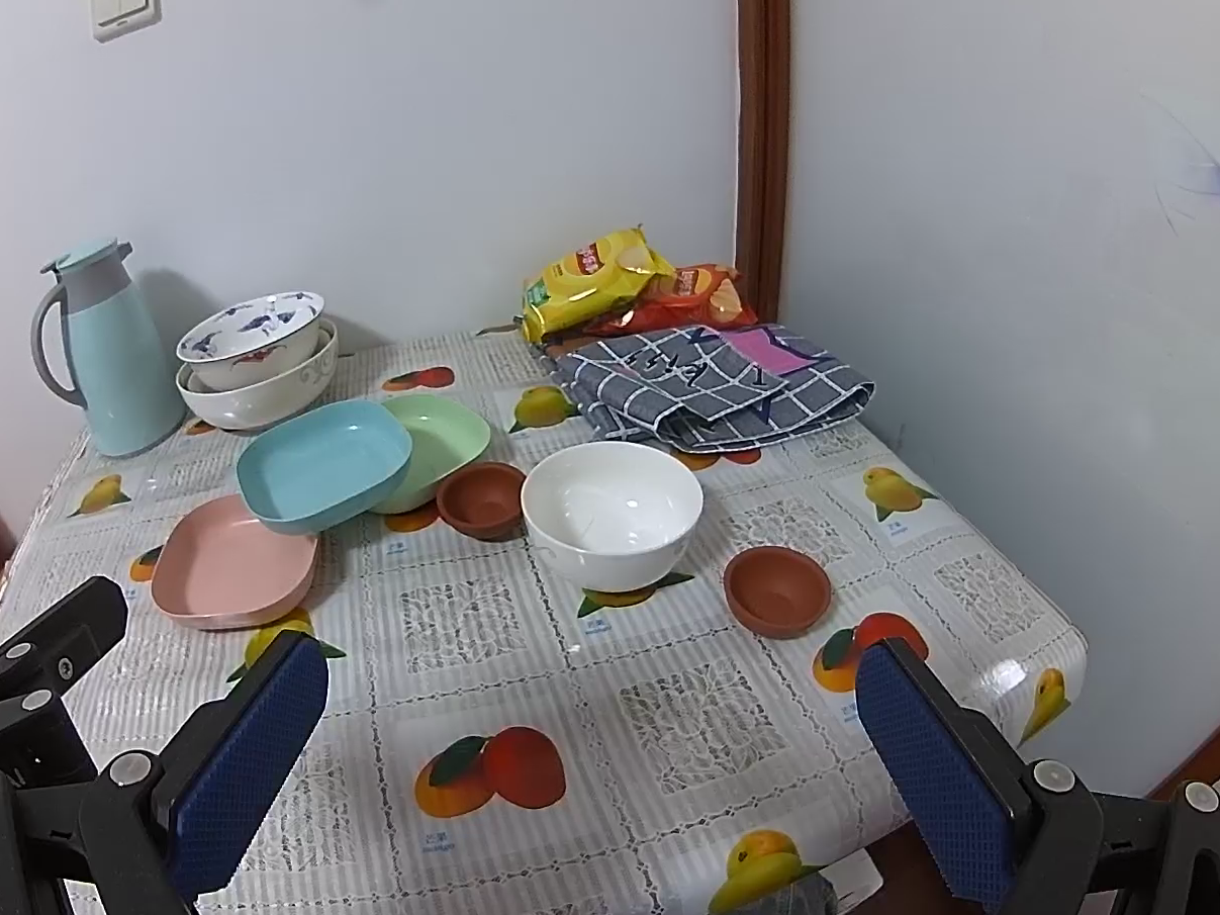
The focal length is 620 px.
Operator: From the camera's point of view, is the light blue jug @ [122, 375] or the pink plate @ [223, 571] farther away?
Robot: The light blue jug, it's more distant.
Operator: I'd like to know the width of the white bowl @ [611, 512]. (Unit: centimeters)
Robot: About 11.7 cm.
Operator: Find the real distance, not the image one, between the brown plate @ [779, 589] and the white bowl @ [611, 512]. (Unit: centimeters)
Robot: Looks like 13.7 cm.
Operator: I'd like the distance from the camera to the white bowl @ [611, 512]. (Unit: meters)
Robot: Around 0.461 m.
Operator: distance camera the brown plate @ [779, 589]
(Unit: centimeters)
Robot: 39.7 cm or so.
